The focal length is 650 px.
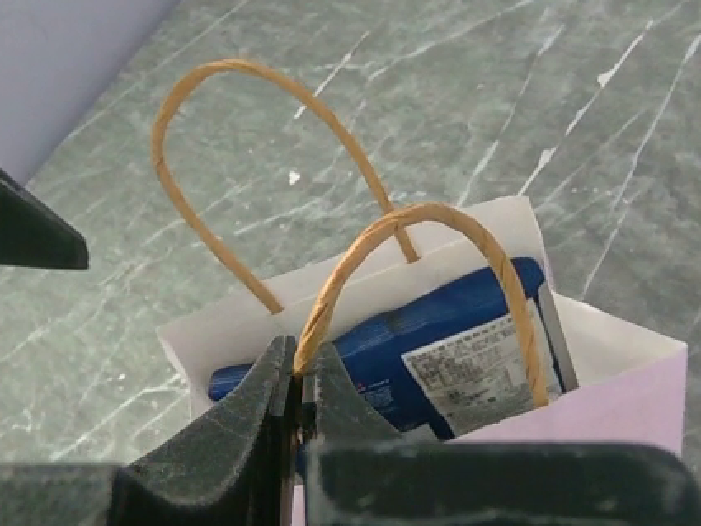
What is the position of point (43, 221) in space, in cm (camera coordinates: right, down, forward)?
(-11.7, -1.6, 24.3)

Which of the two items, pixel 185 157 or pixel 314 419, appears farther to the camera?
pixel 185 157

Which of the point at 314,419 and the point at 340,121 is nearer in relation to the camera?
the point at 314,419

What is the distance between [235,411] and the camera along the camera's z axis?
104 mm

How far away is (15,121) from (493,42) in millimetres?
531

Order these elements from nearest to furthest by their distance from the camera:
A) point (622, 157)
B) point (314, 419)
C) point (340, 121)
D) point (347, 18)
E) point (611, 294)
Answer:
1. point (314, 419)
2. point (611, 294)
3. point (622, 157)
4. point (340, 121)
5. point (347, 18)

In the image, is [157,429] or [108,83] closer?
[157,429]

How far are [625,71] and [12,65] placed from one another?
61.2cm

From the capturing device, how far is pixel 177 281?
558mm

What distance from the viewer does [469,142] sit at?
19.41 inches

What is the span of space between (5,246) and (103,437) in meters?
0.31

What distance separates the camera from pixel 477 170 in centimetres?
47.9

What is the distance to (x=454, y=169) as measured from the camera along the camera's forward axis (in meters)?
0.49

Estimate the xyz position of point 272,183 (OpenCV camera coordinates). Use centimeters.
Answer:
(-6.7, -6.8, 56.0)

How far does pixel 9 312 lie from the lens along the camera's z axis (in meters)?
0.64

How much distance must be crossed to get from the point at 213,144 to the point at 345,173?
0.16 meters

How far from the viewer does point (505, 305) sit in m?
0.23

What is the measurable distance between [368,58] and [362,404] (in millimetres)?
512

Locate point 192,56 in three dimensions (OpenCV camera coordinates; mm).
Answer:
(-170, -221, 693)

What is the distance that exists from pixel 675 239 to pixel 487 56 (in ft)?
0.70

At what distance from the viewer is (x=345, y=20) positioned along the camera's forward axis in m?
0.61

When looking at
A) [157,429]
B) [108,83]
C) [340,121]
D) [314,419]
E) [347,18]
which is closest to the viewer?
[314,419]

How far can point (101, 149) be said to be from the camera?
0.69 metres
